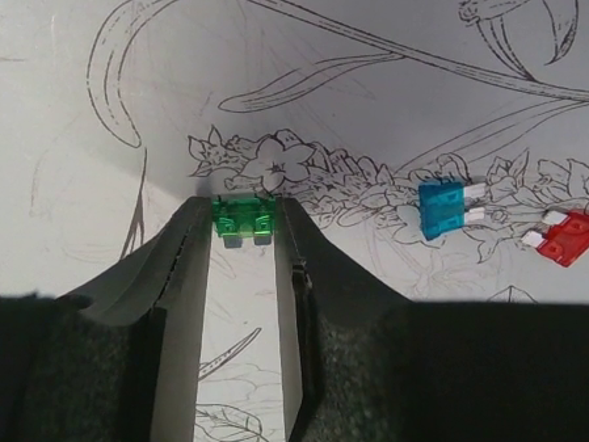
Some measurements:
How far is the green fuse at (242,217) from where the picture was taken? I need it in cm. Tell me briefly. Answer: The green fuse at (242,217) sits 14.9 cm from the camera.
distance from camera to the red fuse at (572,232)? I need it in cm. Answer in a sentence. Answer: The z-distance from the camera to the red fuse at (572,232) is 15.8 cm.
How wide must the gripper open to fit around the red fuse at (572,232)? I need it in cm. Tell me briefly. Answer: The red fuse at (572,232) has a width of 1.7 cm.
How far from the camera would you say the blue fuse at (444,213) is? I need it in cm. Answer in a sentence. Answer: In this image, the depth of the blue fuse at (444,213) is roughly 15.2 cm.
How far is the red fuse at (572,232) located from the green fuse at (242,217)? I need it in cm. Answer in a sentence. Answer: The distance separating the red fuse at (572,232) and the green fuse at (242,217) is roughly 10.3 cm.
